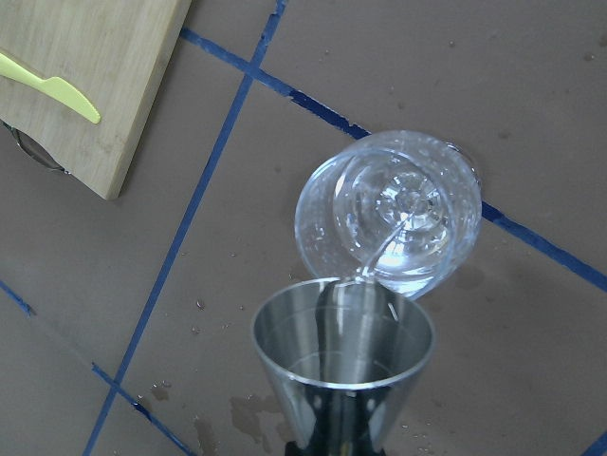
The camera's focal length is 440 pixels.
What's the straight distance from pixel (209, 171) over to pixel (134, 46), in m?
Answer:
around 0.135m
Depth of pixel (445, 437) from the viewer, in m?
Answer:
around 0.377m
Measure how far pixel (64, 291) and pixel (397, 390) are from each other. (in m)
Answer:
around 0.496m
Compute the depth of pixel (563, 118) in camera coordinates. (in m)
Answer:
around 0.305m
